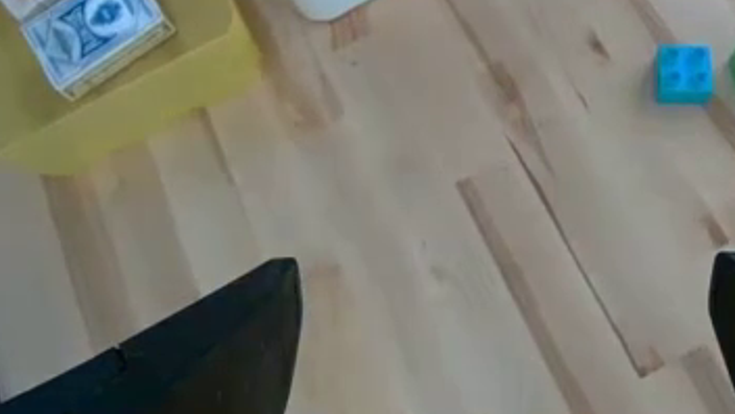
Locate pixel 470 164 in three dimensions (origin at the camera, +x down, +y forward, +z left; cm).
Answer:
(-2.8, 43.5, -6.8)

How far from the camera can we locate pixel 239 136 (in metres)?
0.481

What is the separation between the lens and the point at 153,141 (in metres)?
0.495

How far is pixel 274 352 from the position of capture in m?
0.096

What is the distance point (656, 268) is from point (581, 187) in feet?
0.220

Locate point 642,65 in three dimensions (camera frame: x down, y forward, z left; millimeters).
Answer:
(-93, 425, -181)

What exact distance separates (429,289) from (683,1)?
0.849 feet

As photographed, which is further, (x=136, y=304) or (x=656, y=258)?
(x=136, y=304)

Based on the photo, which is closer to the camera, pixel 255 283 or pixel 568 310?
pixel 255 283

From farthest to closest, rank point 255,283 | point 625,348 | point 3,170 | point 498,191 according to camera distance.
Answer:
point 3,170 → point 498,191 → point 625,348 → point 255,283

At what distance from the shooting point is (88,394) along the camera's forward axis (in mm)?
69

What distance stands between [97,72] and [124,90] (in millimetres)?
82

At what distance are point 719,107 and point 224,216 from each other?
1.080ft

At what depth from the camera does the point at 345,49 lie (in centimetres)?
48.1

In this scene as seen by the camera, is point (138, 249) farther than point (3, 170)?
No

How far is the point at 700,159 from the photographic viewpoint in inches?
15.72

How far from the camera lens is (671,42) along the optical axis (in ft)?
1.395

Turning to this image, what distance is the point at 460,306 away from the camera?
41.1cm

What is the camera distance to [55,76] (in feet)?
1.650

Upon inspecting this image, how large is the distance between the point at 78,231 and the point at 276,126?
15.0 centimetres

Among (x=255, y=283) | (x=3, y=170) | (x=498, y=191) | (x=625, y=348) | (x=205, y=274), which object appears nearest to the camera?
(x=255, y=283)

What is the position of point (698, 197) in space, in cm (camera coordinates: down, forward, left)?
(-0.5, 39.4, -20.3)

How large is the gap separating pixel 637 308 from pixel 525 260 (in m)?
0.072
